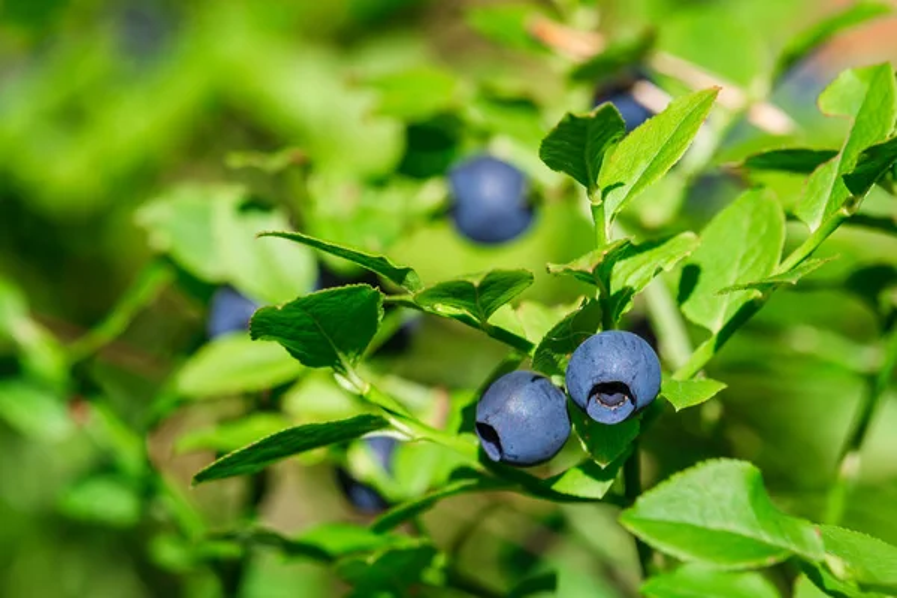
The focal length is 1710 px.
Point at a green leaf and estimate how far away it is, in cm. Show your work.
Position in the image: (719, 519)
Edge pixels: (625, 510), (820, 538)
Apparent size = sqrt((820 - 625)^2 + (538 - 510)^2) = 197 px
Actual size ≈ 1.7 cm
Depth = focal length * actual size / apparent size = 1710 * 1.7 / 197 = 14.8 cm
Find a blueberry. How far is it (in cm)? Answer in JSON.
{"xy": [522, 419], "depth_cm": 14.6}
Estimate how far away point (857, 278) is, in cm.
19.3
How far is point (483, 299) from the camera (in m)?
0.142
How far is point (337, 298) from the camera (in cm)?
14.7
